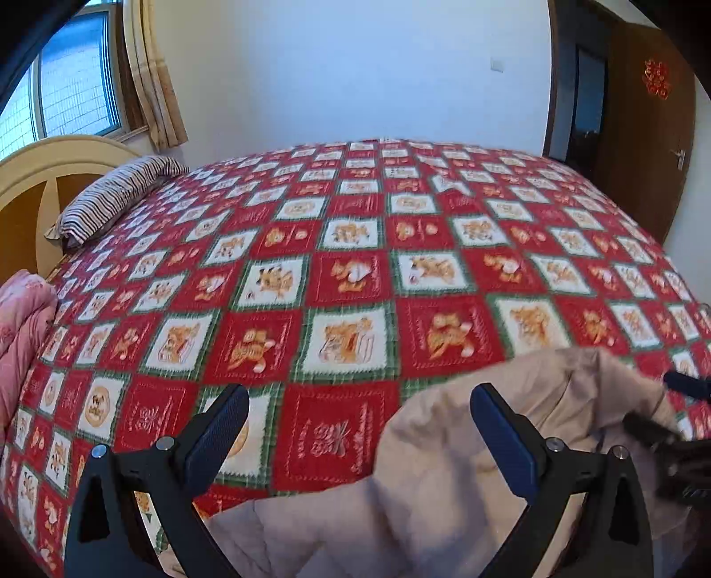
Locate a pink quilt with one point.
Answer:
(22,329)

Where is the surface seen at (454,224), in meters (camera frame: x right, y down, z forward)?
(0.154, -0.122, 0.402)

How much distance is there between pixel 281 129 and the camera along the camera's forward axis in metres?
1.228

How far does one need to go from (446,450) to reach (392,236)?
296mm

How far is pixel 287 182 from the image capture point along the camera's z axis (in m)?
0.584

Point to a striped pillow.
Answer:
[116,196]

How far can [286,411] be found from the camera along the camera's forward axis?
0.217 metres

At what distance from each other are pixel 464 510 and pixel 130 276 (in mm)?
589

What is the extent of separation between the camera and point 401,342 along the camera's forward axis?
25.6 centimetres

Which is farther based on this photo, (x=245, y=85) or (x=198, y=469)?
(x=245, y=85)

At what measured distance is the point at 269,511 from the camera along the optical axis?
144mm

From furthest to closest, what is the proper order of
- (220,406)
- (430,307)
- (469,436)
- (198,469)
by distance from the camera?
(430,307), (469,436), (220,406), (198,469)

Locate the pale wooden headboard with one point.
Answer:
[40,178]

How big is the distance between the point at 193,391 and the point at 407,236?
338mm

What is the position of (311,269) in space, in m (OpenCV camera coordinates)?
(-0.058, -0.042, 0.346)

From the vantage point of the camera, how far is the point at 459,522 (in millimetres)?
123

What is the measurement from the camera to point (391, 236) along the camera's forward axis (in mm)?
386

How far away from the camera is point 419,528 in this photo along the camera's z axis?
12.4cm

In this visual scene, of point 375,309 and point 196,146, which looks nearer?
point 375,309

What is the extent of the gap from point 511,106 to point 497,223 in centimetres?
133.4

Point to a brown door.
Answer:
[653, 134]
